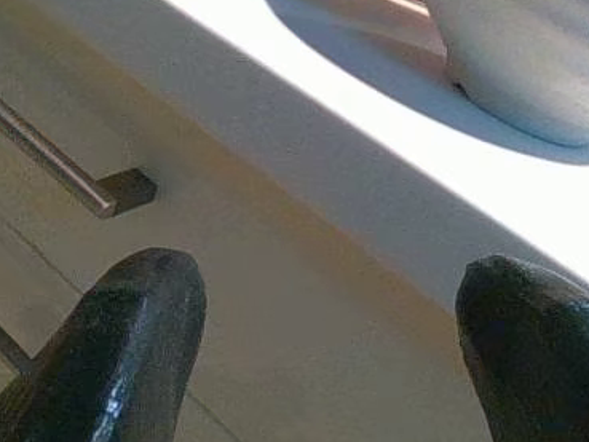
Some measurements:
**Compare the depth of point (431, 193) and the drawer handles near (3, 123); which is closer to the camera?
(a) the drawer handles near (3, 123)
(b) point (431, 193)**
b

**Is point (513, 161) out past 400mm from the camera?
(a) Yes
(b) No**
b

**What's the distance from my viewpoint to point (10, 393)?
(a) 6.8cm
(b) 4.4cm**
a

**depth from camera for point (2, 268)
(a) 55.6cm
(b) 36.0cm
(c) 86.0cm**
b

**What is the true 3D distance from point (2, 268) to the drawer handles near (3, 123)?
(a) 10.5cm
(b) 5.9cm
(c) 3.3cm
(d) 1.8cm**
a

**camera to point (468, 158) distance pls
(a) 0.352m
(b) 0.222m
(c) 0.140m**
b

